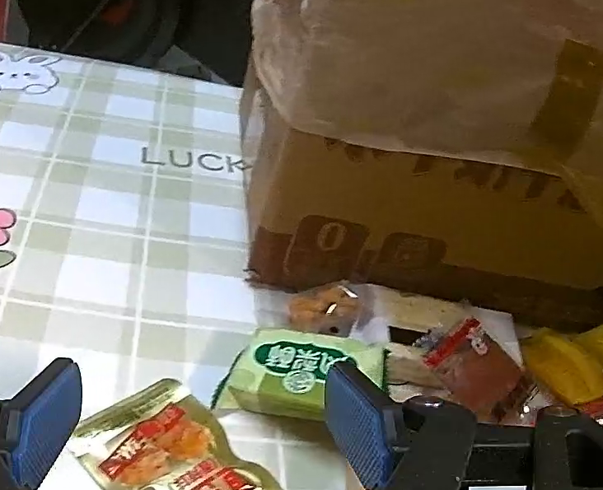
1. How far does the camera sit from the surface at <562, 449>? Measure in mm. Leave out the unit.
85
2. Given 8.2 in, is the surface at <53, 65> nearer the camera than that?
nope
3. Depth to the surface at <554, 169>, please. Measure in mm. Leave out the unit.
283
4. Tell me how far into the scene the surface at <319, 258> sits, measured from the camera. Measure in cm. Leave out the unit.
31.3
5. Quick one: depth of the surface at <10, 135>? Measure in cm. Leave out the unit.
36.9
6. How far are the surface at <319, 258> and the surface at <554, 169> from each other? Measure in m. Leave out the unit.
0.128
